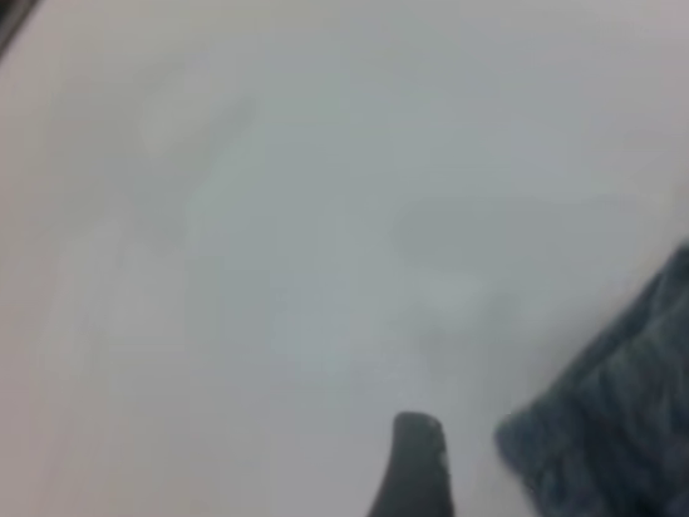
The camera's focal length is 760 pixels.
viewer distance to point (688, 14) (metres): 0.306
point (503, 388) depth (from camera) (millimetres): 291
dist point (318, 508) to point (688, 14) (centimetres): 25.0
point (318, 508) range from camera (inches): 12.5
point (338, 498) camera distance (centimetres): 31.4
